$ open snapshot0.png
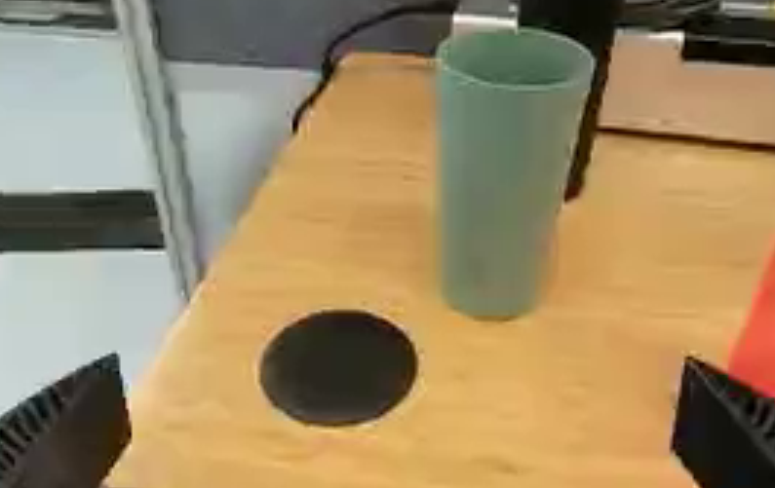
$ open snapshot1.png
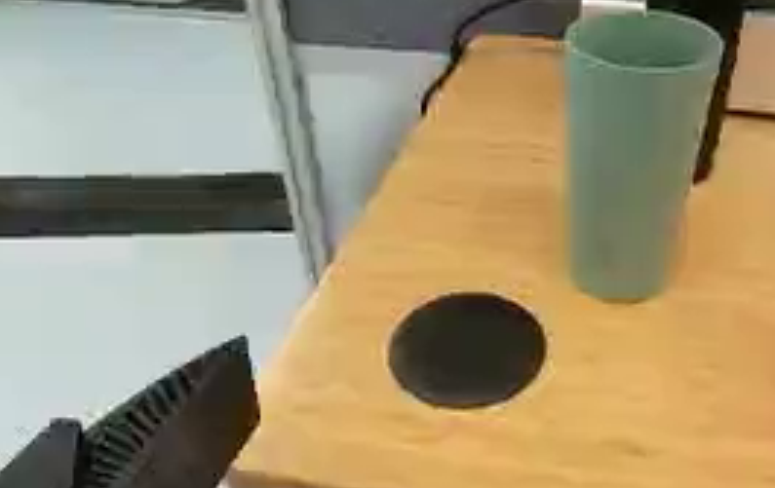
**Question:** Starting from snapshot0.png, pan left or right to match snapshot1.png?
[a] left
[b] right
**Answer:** a

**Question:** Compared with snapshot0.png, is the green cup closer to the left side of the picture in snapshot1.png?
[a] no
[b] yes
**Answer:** a

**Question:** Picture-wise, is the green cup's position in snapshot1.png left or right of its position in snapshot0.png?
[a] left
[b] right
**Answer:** b

